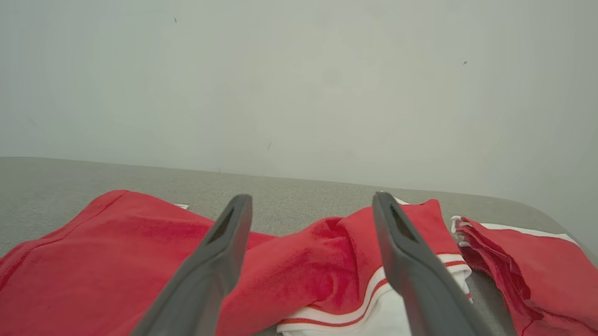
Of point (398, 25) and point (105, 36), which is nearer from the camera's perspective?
point (398, 25)

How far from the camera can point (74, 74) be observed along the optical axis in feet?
2.275

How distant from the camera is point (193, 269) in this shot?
7.8cm

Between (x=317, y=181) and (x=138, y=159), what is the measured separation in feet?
1.565

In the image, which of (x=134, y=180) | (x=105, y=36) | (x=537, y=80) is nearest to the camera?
(x=134, y=180)

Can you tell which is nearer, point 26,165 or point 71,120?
point 26,165

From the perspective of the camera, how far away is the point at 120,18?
25.18 inches

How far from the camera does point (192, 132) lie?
0.692m

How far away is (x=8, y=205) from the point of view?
0.386 metres

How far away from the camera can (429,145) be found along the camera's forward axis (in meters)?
0.616

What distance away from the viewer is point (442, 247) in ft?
0.621

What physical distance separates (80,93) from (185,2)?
1.052ft

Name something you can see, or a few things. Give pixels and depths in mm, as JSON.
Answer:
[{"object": "garment", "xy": [82, 263], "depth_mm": 257}]

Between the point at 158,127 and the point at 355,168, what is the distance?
447 millimetres

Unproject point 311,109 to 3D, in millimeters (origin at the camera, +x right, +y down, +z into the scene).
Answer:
(27, -121, 634)

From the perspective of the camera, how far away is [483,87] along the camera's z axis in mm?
566

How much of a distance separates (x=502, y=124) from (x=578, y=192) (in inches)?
9.53

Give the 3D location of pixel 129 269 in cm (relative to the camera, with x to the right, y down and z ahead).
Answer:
(-14.1, 8.5, 25.1)
